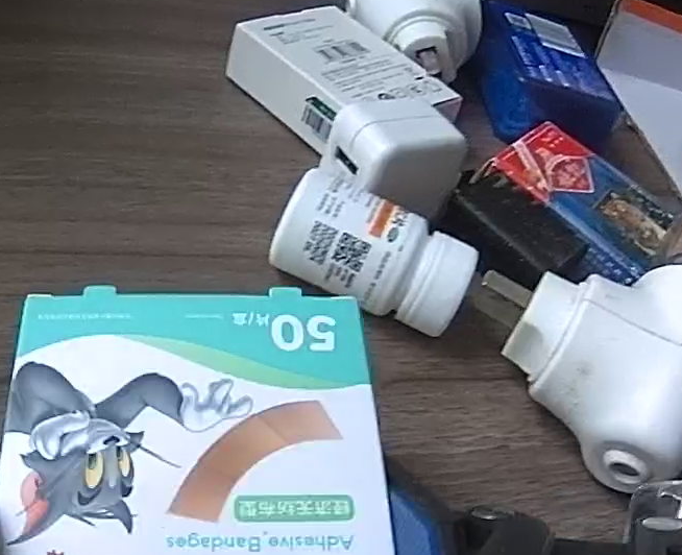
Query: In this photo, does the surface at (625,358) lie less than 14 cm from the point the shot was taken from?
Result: nope
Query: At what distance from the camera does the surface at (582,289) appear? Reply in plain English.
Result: 21.8 cm or so.
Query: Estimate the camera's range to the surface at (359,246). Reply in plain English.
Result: It's about 22.4 cm away.
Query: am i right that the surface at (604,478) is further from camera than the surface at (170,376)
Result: yep
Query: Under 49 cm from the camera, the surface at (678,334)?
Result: yep
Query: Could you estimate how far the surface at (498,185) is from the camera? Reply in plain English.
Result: That's 27.9 cm.
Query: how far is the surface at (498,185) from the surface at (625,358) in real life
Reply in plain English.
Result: Looks like 9.5 cm.
